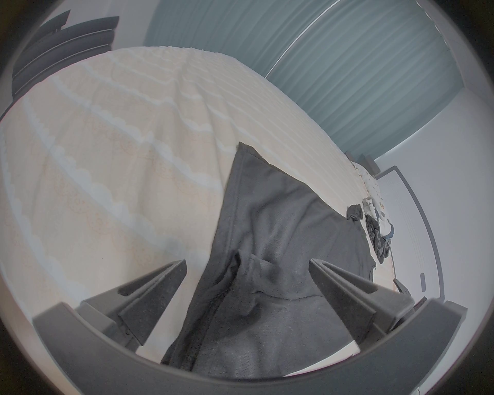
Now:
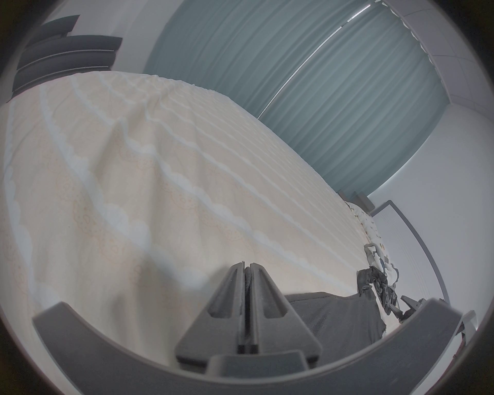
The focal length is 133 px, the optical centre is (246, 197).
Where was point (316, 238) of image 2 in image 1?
[309, 165]
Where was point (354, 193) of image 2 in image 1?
[362, 156]
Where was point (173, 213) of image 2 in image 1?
[218, 126]
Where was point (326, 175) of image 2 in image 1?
[334, 135]
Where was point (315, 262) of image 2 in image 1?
[306, 176]
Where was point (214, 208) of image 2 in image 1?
[238, 128]
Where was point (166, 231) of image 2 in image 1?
[216, 132]
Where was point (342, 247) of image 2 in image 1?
[334, 183]
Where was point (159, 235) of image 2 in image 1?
[214, 132]
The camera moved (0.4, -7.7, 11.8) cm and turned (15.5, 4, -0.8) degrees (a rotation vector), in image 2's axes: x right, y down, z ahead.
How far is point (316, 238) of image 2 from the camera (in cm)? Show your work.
Match in image 1: (309, 165)
Lens distortion: too large to triangulate
Depth ≈ 25.8 cm
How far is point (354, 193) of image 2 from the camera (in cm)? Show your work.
Match in image 1: (362, 156)
Lens distortion: too large to triangulate
Depth ≈ 149.8 cm
